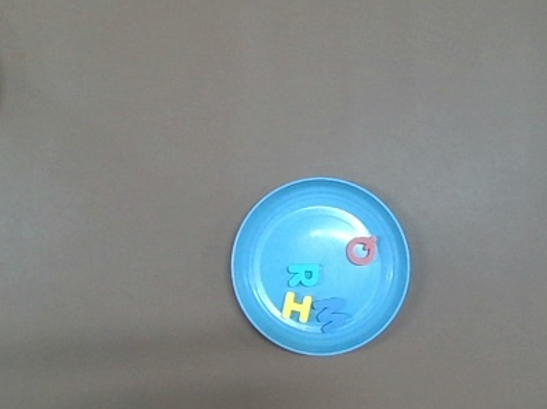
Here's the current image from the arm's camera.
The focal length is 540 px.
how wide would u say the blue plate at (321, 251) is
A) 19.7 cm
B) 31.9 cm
A
